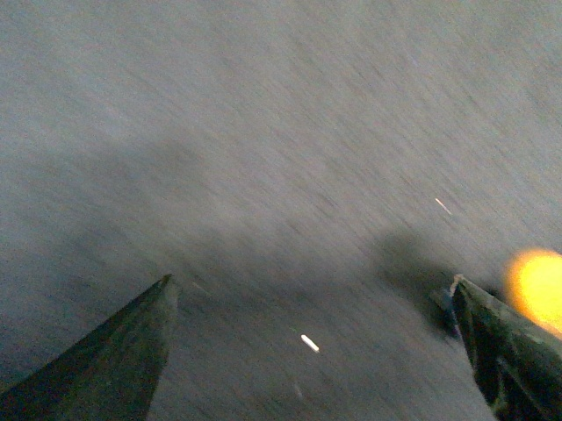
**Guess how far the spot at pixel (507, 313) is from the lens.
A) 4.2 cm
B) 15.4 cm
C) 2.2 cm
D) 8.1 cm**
D

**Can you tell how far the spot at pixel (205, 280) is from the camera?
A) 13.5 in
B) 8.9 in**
B

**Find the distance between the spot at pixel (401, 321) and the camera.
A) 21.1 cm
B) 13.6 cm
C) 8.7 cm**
A

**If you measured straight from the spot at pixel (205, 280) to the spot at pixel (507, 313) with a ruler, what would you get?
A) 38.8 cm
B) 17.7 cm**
B

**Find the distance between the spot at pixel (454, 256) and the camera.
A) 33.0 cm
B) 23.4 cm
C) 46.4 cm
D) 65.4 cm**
B

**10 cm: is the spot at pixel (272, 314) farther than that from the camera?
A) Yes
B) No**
A

